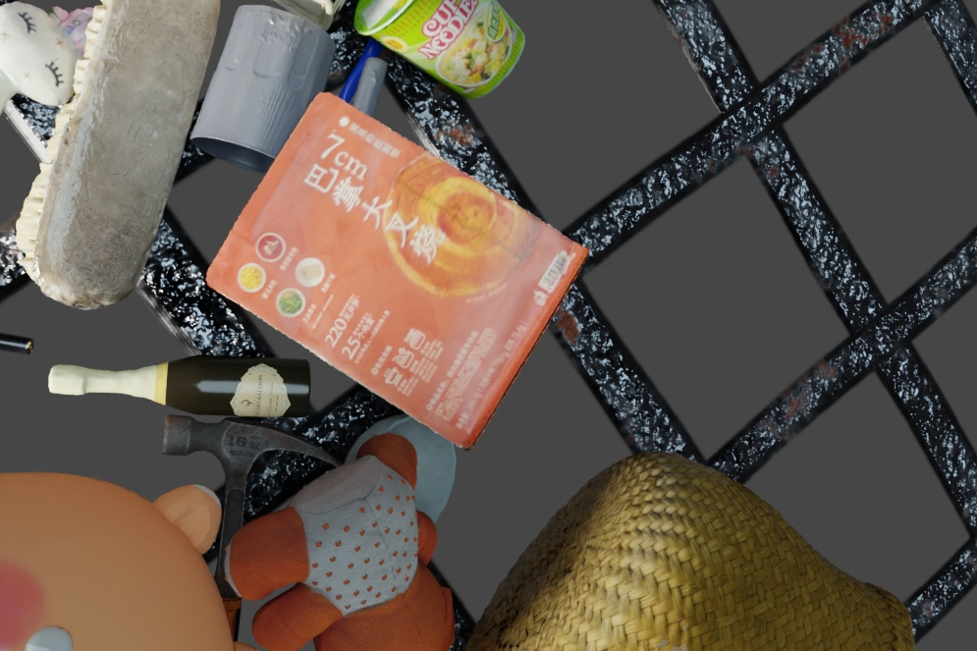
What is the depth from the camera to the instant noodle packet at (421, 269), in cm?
63.2
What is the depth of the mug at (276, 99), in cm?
67.1
